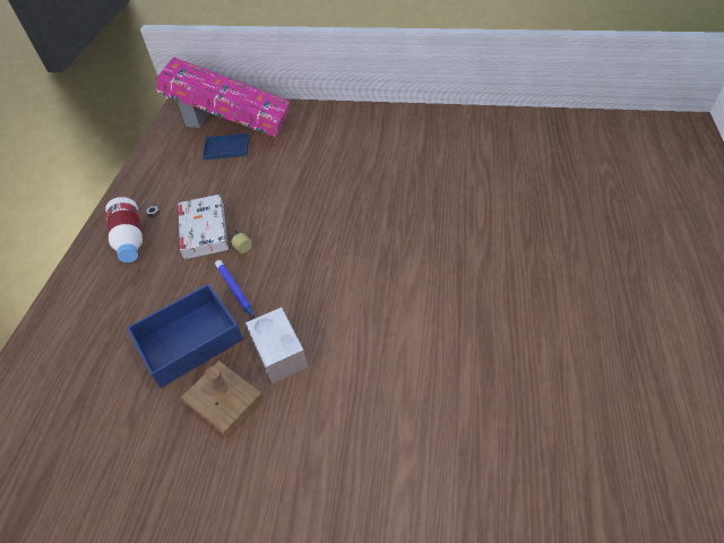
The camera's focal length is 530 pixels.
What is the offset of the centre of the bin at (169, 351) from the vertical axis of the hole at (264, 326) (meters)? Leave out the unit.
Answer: 0.121
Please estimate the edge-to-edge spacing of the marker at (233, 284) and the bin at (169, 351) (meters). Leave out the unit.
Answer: 0.025
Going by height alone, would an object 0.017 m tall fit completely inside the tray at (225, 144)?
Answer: Nope.
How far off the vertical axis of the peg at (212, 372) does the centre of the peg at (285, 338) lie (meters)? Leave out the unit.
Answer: 0.102
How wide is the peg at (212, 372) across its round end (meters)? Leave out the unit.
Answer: 0.019
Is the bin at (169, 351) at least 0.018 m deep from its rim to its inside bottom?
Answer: Yep.
